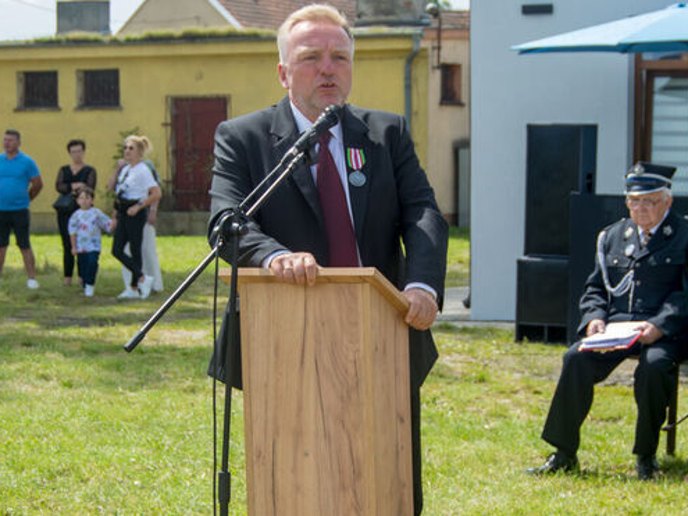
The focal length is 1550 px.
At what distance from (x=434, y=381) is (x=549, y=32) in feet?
15.7

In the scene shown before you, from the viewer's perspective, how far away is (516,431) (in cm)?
923

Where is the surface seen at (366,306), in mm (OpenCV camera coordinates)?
(55, 121, 3858)

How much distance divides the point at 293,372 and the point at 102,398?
6.65 m

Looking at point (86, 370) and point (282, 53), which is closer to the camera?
point (282, 53)

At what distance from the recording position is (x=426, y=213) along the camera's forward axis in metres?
4.36

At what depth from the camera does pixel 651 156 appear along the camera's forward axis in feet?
48.6

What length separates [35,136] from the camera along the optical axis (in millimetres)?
33324

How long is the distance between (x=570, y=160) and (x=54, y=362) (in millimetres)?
5078

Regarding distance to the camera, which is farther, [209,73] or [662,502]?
[209,73]

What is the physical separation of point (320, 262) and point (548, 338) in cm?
931

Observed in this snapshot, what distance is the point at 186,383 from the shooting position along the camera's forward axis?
1113 cm

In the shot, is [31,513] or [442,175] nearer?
[31,513]

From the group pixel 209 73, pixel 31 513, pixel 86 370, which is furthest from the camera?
pixel 209 73

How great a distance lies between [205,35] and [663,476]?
25120mm

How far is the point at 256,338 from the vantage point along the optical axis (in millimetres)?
3960

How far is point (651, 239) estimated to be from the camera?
27.5 ft

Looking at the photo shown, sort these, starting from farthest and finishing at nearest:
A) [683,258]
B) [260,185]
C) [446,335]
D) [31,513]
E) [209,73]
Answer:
[209,73]
[446,335]
[683,258]
[31,513]
[260,185]

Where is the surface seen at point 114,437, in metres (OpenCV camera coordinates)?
(-1.32, 1.03, 8.86)

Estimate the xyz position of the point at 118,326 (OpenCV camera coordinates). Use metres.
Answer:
(-2.10, 0.63, 14.38)

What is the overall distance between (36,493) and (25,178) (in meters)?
11.1

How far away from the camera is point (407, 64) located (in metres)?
30.5

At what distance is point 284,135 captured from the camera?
4250 millimetres
